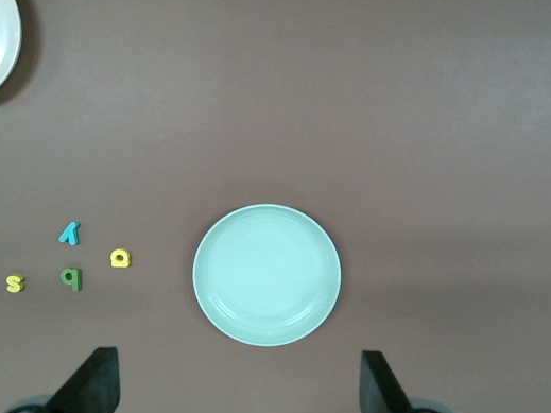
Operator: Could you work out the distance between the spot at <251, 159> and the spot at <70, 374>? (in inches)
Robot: 16.5 inches
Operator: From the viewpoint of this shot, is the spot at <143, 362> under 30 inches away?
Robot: yep
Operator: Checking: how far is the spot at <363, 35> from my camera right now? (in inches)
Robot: 20.8 inches
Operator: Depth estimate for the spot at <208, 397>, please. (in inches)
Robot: 23.8 inches
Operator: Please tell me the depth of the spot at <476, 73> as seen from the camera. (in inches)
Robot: 21.0 inches
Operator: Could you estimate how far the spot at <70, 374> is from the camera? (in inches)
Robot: 23.7 inches
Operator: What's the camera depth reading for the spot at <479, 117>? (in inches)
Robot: 21.3 inches
